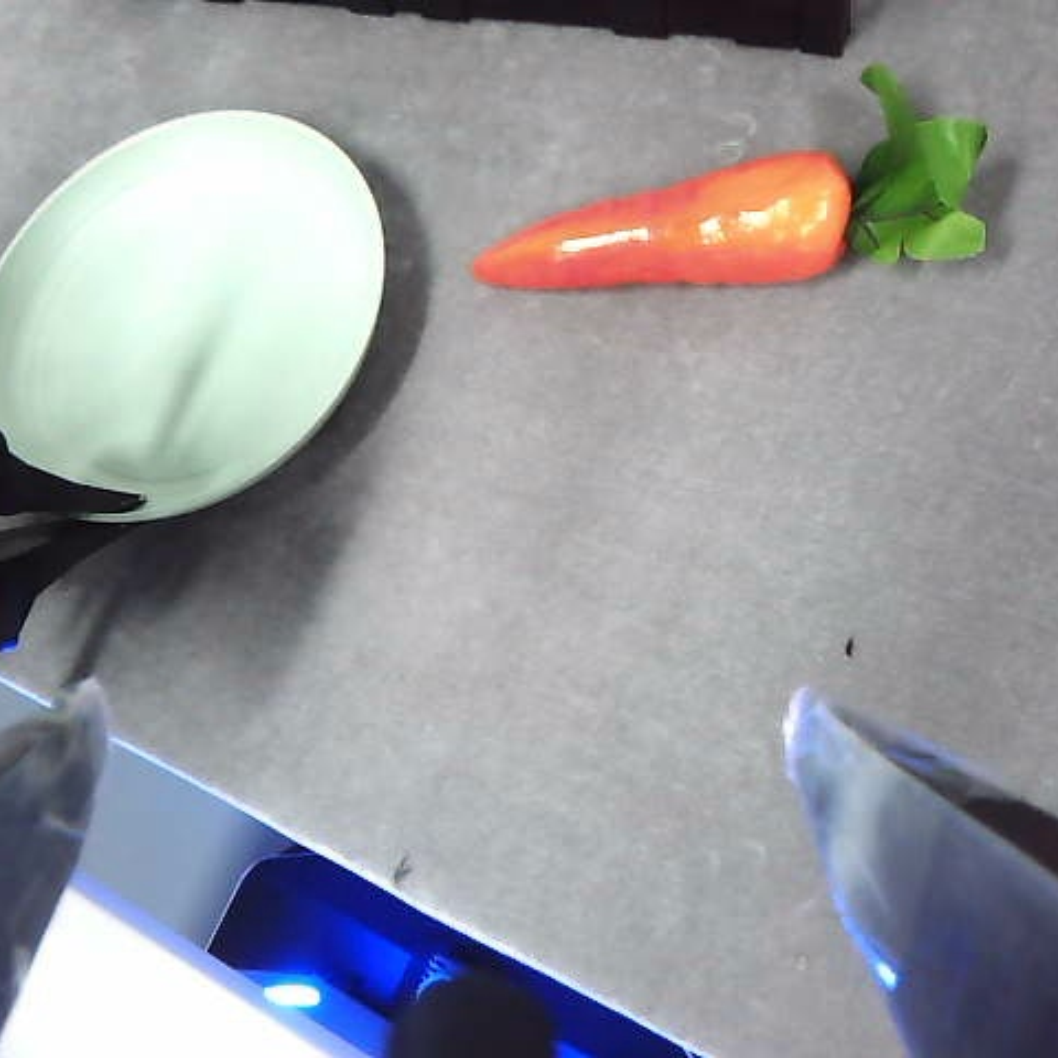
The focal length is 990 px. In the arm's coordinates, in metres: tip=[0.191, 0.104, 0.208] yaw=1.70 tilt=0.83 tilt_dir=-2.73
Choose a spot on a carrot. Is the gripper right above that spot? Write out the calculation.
Carrot: pixel (671, 221)
Going straight down, the gripper lands at: (633, 860)
Gap right in the picture ~ 0.031 m
Gap up in the picture ~ 0.210 m
Picture right, in the arm's axes = (cos(yaw), sin(yaw)) = (cos(1.70), sin(1.70)) = (-0.129, 0.992)
Picture up, in the arm's axes = (-sin(yaw), cos(yaw)) = (-0.992, -0.129)
Move = gap right * picture right + gap up * picture up = 0.031 * (-0.129, 0.992) + 0.210 * (-0.992, -0.129) = (-0.212, 0.004) m
Goal = tip + move = (0.191, 0.104) + (-0.212, 0.004) = (-0.021, 0.108) m
Distance to move = sqrt((-0.212)**2 + 0.004**2) = 0.212 m
Lined up (within 0.02 m)? 0.212 >= 0.02, so no
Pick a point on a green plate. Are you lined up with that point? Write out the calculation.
Green plate: pixel (177, 309)
Going straight down, the gripper lands at: (633, 860)
Gap right in the picture ~ -0.189 m
Gap up in the picture ~ 0.239 m
Picture right, in the arm's axes = (cos(yaw), sin(yaw)) = (cos(1.70), sin(1.70)) = (-0.129, 0.992)
Picture up, in the arm's axes = (-sin(yaw), cos(yaw)) = (-0.992, -0.129)
Move = gap right * picture right + gap up * picture up = -0.189 * (-0.129, 0.992) + 0.239 * (-0.992, -0.129) = (-0.213, -0.218) m
Goal = tip + move = (0.191, 0.104) + (-0.213, -0.218) = (-0.022, -0.114) m
Distance to move = sqrt((-0.213)**2 + (-0.218)**2) = 0.305 m
Lined up (within 0.02 m)? 0.305 >= 0.02, so no
